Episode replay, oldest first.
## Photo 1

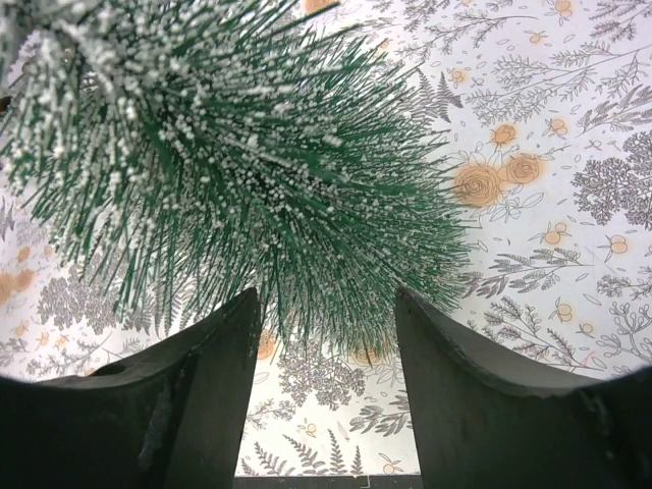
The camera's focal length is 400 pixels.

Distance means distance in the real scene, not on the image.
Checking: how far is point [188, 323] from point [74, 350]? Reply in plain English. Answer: That's roughly 16.0 cm.
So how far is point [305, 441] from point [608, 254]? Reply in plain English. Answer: That's roughly 29.7 cm.
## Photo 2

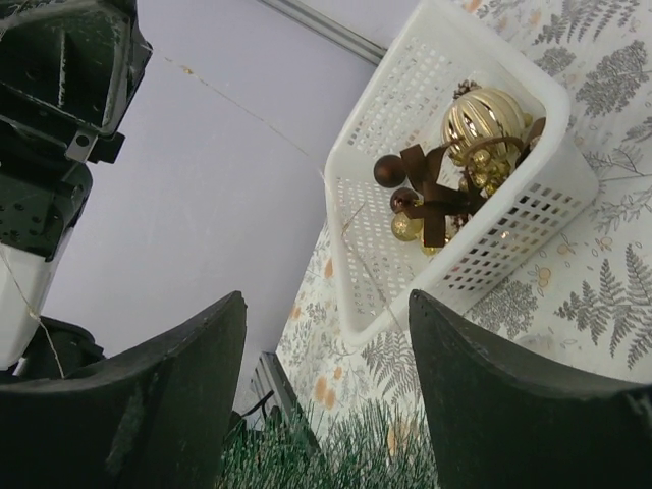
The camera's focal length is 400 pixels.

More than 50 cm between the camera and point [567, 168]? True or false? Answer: False.
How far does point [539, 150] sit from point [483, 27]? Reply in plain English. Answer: That's roughly 15.7 cm.
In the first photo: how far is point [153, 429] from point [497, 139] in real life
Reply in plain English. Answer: About 38.2 cm, straight-line.
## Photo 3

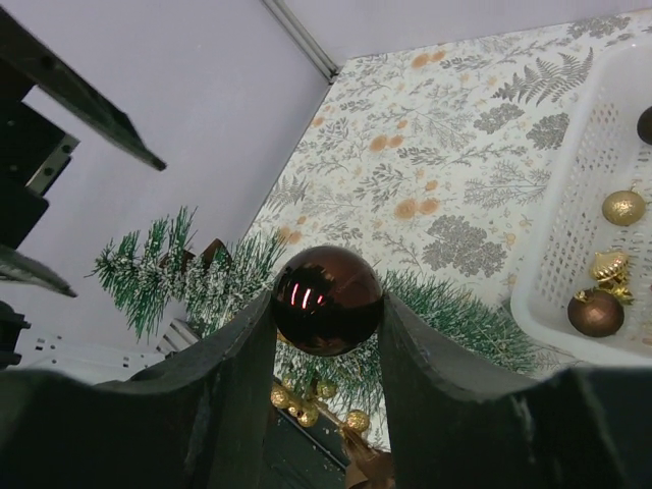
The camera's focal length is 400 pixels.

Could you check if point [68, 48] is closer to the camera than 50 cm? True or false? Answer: False.
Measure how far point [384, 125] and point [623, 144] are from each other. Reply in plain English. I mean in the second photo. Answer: Approximately 31.2 cm.
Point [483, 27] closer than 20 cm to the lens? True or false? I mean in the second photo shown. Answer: False.
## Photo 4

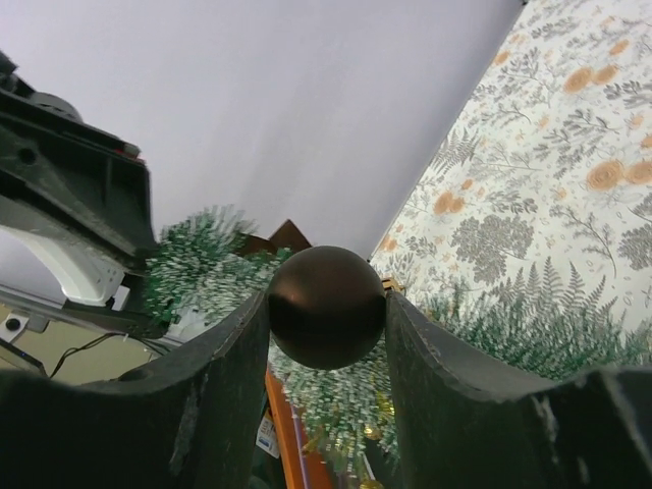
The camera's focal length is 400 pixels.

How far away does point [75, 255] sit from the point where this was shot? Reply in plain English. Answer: I'd estimate 42.7 cm.
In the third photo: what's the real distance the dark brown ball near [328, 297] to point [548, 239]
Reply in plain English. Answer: Just about 34.7 cm.
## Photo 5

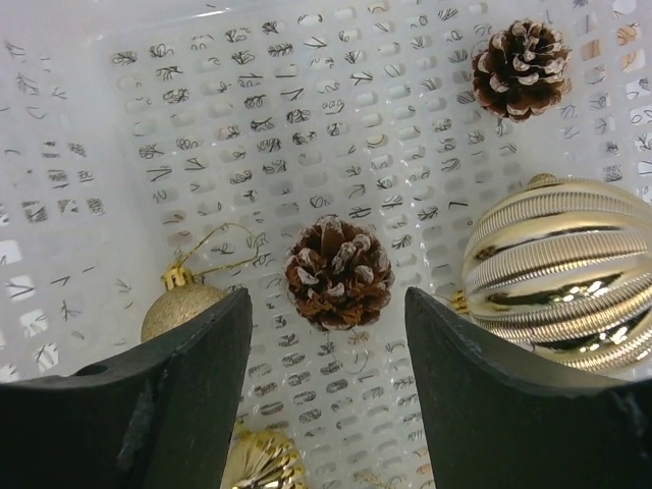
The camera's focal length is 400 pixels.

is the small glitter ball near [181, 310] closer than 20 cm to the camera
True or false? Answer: True.
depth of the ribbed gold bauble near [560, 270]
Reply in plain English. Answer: The ribbed gold bauble near [560, 270] sits about 12.6 cm away.
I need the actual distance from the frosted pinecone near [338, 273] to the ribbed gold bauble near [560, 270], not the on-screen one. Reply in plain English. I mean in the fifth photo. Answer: 7.7 cm or so.
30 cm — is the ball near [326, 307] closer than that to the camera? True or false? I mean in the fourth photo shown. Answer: True.
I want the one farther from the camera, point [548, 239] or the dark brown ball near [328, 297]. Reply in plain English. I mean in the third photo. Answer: Point [548, 239] is more distant.
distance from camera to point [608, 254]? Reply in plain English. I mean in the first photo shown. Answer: I'd say 31.5 cm.
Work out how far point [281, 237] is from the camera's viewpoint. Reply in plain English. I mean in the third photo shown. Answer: It's about 81.4 cm away.
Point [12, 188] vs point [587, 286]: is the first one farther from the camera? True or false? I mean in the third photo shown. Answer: False.
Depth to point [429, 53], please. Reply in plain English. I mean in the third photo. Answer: 79.6 cm or so.
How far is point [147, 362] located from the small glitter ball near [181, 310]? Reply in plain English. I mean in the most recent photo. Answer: Roughly 6.2 cm in a straight line.
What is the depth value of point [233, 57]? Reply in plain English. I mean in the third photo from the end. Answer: About 87.0 cm.
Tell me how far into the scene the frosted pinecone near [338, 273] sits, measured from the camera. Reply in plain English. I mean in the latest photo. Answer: About 15.8 cm.
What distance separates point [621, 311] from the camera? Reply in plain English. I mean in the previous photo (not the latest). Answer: 38.2 cm from the camera.
